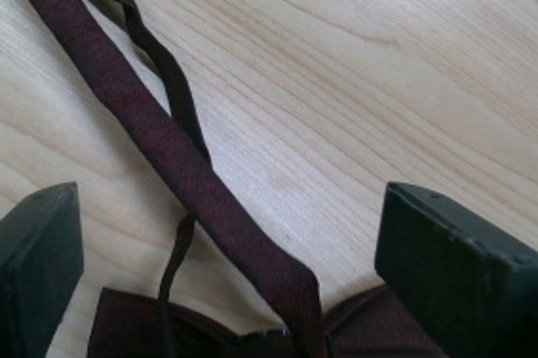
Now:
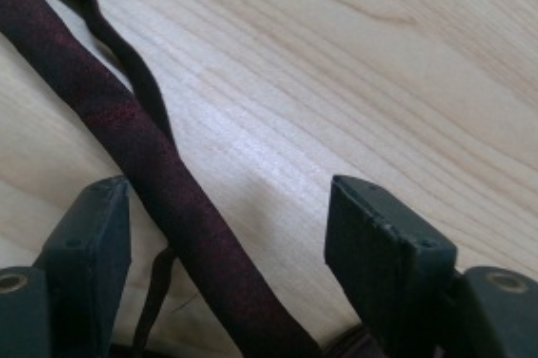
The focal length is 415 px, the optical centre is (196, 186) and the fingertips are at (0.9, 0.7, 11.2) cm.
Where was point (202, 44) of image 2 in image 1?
[222, 52]
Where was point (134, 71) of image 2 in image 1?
[165, 69]
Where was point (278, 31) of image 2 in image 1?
[284, 45]
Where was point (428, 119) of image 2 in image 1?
[412, 121]
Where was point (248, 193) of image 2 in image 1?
[259, 174]
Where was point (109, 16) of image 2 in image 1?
[150, 27]
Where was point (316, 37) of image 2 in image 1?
[315, 51]
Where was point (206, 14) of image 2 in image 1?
[227, 30]
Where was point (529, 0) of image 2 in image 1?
[492, 30]
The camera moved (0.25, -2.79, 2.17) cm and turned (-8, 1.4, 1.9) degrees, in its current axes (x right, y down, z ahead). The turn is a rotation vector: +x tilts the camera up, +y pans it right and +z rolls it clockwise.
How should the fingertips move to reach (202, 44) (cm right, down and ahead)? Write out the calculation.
In image 1: (222, 52)
Lens distortion: small
Corrected for the turn = (222, 52) rotated by (8, -1.4, -1.9) degrees = (207, -16)
Shift in y = -16 - 44 = -60 px
Pixels from centre = -16 - 186 = -202 px
Depth = (focal length * move down - pixels from centre * move ahead) / shift = (415 * (-2.79) - (-202) * 2.17) / (-60) = (-1157.85 - (-438.34)) / (-60) = -719.51 / (-60) = 12.0 cm
Right of the camera = (x - centre x) * depth / focal length = (202 - 196) * 12.0 / 415 = 0.2 cm
Down from the camera = (y - centre y) * depth / focal length = (44 - 186) * 12.0 / 415 = -4.1 cm
From the fingertips = (right, down, depth) - fingertips = (0.2, -4.1, 12.0) - (0.9, 0.7, 11.2) = (-0.7, -4.8, 0.8) cm
Between the fingers? no
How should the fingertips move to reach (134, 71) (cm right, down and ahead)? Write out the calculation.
In image 1: (165, 69)
Lens distortion: small
Corrected for the turn = (165, 69) rotated by (8, -1.4, -1.9) degrees = (148, 4)
Shift in y = 4 - 71 = -67 px
Pixels from centre = 4 - 186 = -182 px
Depth = (focal length * move down - pixels from centre * move ahead) / shift = (415 * (-2.79) - (-182) * 2.17) / (-67) = (-1157.85 - (-394.94)) / (-67) = -762.91 / (-67) = 11.4 cm
Right of the camera = (x - centre x) * depth / focal length = (134 - 196) * 11.4 / 415 = -1.7 cm
Down from the camera = (y - centre y) * depth / focal length = (71 - 186) * 11.4 / 415 = -3.2 cm
From the fingertips = (right, down, depth) - fingertips = (-1.7, -3.2, 11.4) - (0.9, 0.7, 11.2) = (-2.6, -3.9, 0.2) cm
Between the fingers? no
